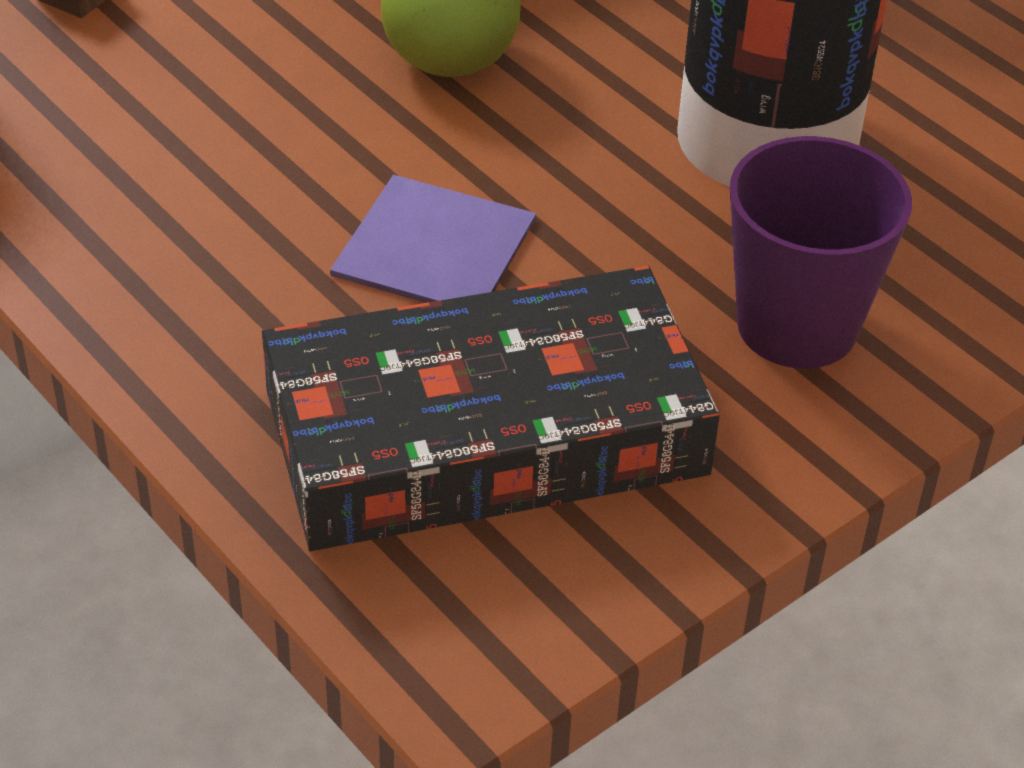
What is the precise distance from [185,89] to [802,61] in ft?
1.006

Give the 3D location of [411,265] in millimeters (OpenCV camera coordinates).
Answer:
(-45, -53, 911)

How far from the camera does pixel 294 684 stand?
6.146ft

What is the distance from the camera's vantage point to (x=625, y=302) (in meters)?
0.848

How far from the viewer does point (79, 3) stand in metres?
1.033

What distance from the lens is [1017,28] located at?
1.056 meters

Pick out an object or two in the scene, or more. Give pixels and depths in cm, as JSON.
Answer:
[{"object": "tile", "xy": [432, 243], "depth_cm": 92.1}, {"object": "box", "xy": [485, 406], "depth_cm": 80.4}]

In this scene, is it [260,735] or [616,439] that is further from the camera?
[260,735]

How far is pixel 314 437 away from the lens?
790 mm

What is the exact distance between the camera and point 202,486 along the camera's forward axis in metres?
0.820

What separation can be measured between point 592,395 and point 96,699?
115.9cm

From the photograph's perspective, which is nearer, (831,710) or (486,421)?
(486,421)

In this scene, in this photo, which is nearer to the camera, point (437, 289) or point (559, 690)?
point (559, 690)

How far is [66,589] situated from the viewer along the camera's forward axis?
194.3 cm

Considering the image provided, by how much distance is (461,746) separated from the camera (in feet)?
2.416

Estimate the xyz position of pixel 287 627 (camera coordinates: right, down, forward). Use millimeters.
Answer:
(-85, 93, 773)

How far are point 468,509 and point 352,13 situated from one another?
0.350m

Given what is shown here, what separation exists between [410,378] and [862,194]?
0.214 m
